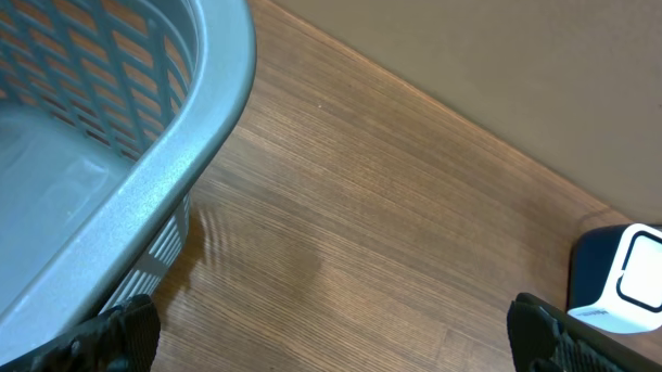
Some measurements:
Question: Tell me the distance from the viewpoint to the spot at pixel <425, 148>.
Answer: 47.2 cm.

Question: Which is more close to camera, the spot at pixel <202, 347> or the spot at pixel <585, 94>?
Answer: The spot at pixel <202, 347>.

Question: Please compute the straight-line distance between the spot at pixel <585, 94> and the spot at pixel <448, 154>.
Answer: 16.6 cm.

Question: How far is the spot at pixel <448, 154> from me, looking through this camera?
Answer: 47.8 cm.

